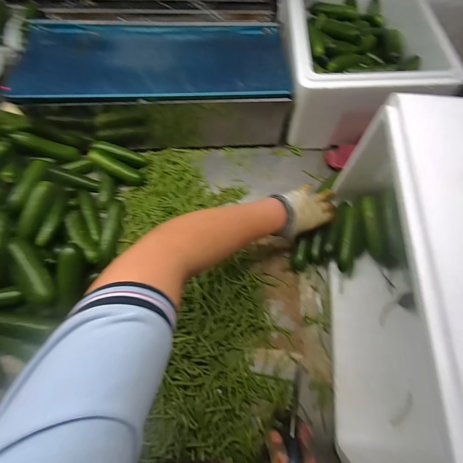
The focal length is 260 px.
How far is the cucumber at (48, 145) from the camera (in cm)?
51.9
